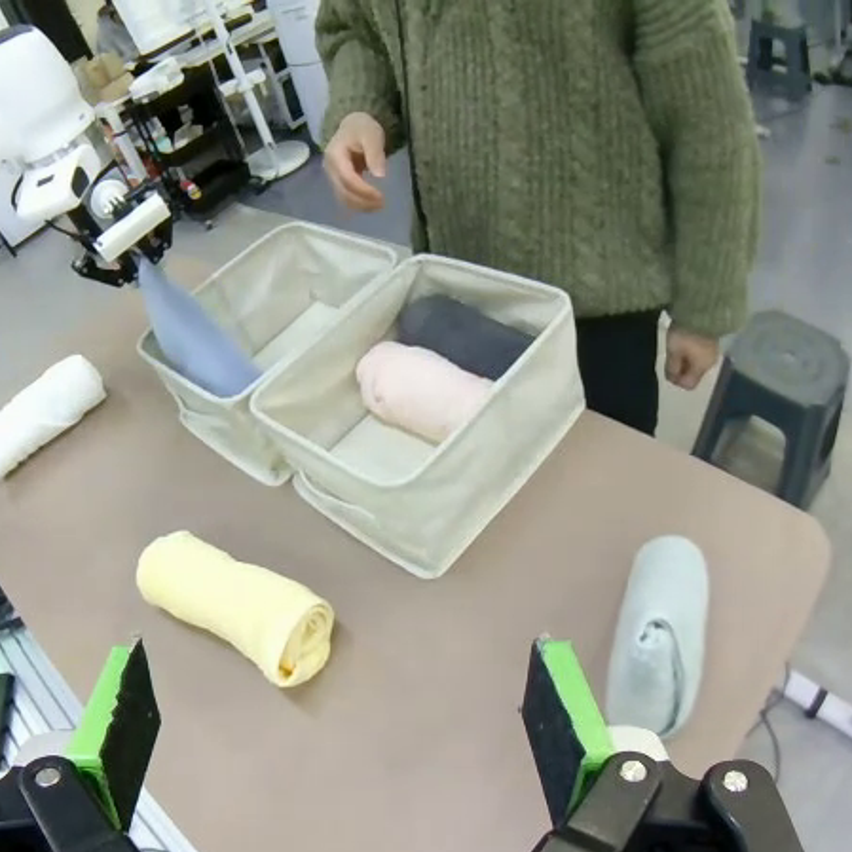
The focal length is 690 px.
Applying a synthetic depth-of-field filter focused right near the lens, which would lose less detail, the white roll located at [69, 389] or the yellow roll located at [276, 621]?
The yellow roll.
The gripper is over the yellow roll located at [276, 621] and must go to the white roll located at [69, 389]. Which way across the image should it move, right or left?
Left.
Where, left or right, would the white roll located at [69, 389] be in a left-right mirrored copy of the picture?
Right.
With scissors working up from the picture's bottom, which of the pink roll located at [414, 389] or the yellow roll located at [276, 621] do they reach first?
The yellow roll.
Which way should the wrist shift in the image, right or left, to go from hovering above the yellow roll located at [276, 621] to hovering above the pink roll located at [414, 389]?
Right.
